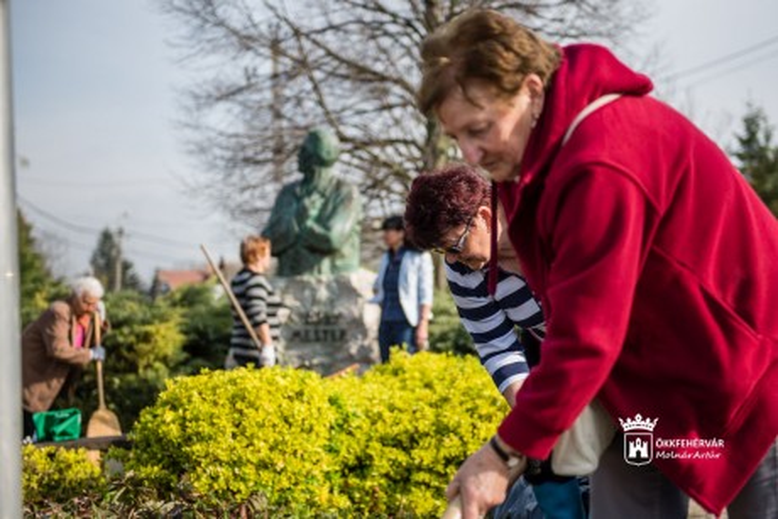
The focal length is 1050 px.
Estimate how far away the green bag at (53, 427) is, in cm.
710.5
